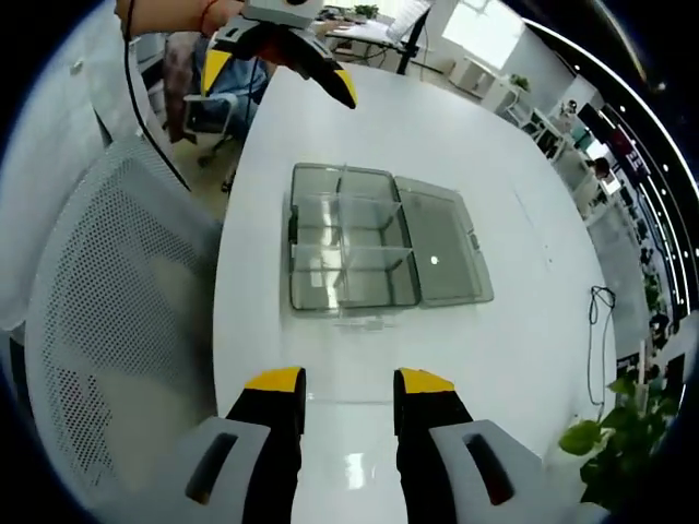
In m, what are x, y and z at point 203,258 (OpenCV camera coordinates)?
(-0.155, -0.010, 0.210)

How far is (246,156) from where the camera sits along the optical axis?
27.8 cm

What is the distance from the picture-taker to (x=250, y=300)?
0.682 ft

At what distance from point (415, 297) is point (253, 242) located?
0.568 feet

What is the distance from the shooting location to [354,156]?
322 millimetres

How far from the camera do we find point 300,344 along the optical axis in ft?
0.668

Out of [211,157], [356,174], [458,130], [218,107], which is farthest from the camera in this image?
[211,157]

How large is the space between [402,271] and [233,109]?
88.2 centimetres

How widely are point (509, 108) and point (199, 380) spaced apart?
399.1cm

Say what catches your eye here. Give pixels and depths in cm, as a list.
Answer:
- box (442, 245): 26.0 cm

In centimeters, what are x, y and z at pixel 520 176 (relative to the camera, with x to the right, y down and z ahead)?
(47.2, -25.3, 47.7)

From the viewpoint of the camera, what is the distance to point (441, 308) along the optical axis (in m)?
0.253

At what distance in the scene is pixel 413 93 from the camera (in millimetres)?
513

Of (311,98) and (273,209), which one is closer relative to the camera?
(273,209)

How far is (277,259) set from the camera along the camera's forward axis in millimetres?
231

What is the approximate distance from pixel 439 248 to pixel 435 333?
0.098 meters

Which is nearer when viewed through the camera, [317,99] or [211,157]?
[317,99]

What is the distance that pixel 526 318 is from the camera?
0.928 feet
